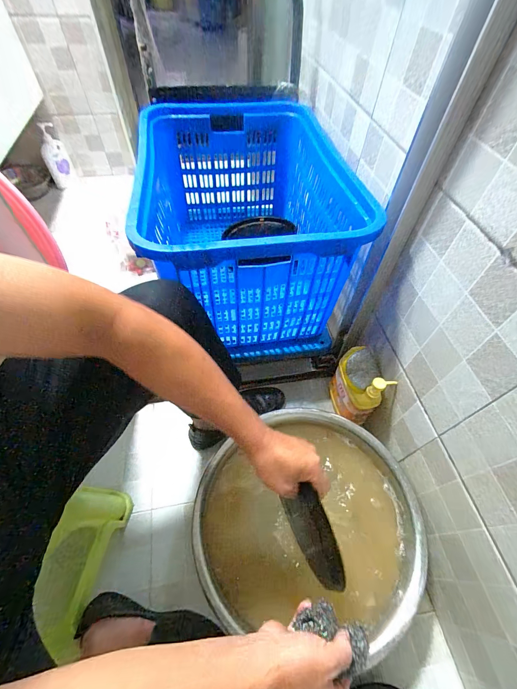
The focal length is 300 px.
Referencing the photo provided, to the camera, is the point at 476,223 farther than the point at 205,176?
No

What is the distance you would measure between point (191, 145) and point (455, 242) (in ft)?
2.676

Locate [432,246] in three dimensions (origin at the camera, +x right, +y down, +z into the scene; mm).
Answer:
(294, -164, 508)

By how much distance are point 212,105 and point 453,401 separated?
91.9cm

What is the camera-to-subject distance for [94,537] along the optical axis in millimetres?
596

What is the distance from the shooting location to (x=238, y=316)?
663mm

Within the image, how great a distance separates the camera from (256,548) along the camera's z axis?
1.930ft

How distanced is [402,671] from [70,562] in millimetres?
659

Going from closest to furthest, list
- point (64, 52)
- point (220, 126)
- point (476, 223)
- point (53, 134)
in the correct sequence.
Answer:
1. point (476, 223)
2. point (220, 126)
3. point (64, 52)
4. point (53, 134)

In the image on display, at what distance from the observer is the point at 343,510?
628mm

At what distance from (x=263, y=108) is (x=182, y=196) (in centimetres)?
37.2

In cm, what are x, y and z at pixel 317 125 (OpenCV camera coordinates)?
(16.6, -61.3, 86.3)

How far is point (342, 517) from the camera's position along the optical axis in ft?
2.031

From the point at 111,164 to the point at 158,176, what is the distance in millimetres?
810

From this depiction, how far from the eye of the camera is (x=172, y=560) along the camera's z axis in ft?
2.132

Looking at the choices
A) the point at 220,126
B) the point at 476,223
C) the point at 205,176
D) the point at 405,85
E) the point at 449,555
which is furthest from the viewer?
the point at 205,176

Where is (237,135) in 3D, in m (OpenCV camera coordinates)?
(-0.060, -0.610, 0.896)

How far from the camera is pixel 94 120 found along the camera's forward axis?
1.403 metres

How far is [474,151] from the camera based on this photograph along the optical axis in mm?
426

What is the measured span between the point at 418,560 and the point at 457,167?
2.241 feet

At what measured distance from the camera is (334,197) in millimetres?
704

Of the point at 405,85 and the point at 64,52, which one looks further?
the point at 64,52

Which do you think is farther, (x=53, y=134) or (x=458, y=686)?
(x=53, y=134)
